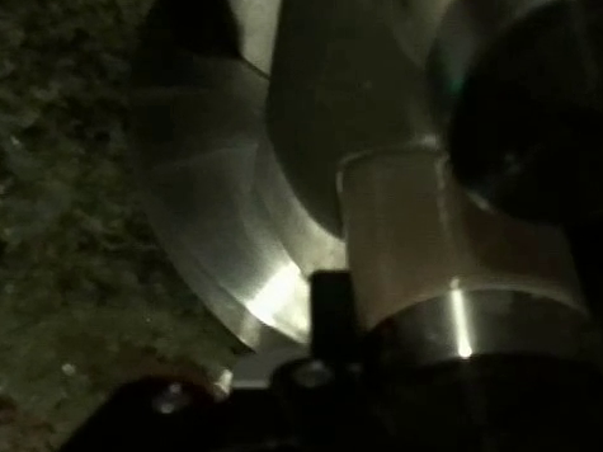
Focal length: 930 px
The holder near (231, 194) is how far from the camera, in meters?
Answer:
about 0.229 meters
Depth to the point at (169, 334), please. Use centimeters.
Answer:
about 24.3 centimeters
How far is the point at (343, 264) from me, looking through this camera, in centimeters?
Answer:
about 20.9 centimeters
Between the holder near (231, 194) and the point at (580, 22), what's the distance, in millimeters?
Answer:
about 126 millimeters
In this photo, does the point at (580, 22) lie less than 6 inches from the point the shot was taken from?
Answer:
yes
